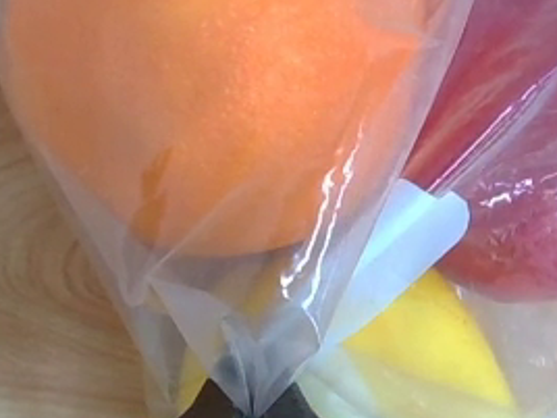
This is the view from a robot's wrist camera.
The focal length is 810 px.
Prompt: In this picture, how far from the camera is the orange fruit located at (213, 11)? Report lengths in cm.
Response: approximately 12.4 cm

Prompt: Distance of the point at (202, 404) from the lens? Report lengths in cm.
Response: approximately 11.1 cm

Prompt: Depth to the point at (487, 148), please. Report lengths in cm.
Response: approximately 16.5 cm

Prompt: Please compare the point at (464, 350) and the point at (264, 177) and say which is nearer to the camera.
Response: the point at (264, 177)

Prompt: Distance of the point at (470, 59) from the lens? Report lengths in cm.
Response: approximately 17.1 cm

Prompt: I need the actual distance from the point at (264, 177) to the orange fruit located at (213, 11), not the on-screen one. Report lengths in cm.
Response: approximately 2.6 cm

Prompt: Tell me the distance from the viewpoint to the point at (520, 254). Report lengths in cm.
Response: approximately 17.2 cm

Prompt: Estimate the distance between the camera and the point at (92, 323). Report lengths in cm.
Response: approximately 17.8 cm

